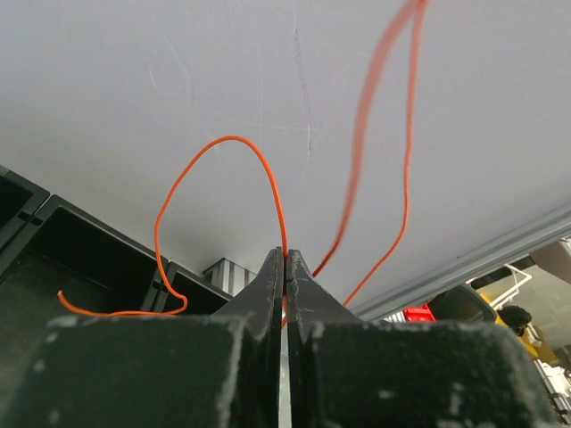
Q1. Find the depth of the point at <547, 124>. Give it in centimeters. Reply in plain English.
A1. The point at <547, 124> appears at a camera distance of 39.7 centimeters.

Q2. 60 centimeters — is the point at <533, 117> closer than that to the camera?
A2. yes

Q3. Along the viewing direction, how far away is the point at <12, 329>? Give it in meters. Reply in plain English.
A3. The point at <12, 329> appears at a camera distance of 0.292 meters.

